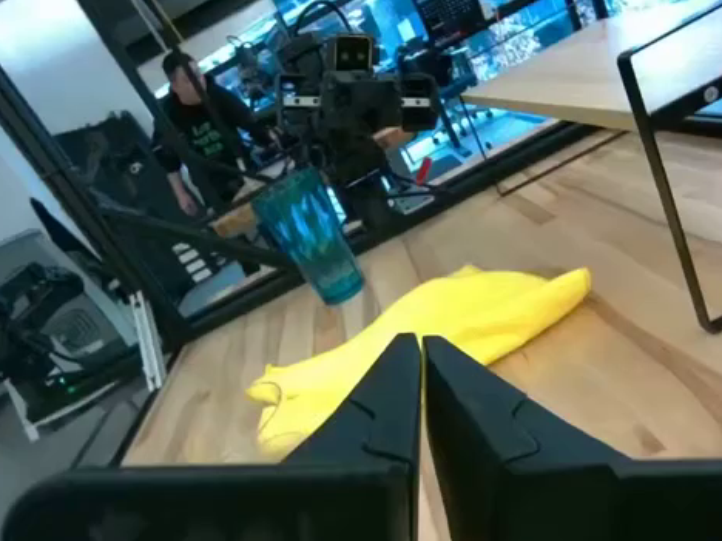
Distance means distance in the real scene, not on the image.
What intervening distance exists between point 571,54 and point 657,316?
11.33 inches

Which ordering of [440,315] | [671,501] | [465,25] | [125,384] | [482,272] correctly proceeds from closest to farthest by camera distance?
1. [671,501]
2. [440,315]
3. [482,272]
4. [125,384]
5. [465,25]

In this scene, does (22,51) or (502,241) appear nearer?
(502,241)

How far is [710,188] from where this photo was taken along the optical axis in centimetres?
44.1

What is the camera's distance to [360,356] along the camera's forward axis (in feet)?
1.530

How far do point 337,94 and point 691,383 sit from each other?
42.0 cm

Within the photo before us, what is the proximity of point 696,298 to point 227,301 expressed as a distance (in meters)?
0.669

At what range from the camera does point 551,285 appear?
0.376 m

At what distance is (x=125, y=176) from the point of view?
6.461 ft

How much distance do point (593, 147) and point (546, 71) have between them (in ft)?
0.749

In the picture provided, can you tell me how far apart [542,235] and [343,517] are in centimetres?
52.7

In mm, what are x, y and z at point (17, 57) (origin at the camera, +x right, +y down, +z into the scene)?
(-2302, -1430, 3454)

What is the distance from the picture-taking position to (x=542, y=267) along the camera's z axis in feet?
1.536

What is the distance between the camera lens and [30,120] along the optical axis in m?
0.664

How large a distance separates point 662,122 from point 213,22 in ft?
14.975

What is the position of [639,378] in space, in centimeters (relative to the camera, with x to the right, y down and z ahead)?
(17.1, 6.6, 30.0)

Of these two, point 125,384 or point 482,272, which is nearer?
point 482,272

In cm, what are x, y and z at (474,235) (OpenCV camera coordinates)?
(13.9, -4.3, 60.9)

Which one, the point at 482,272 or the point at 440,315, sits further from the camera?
the point at 482,272

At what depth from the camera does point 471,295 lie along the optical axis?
1.490 ft

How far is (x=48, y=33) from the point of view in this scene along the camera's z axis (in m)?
3.451

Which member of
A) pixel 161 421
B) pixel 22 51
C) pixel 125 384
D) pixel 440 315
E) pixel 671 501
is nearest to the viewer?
pixel 671 501

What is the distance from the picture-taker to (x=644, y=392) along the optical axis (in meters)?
0.291
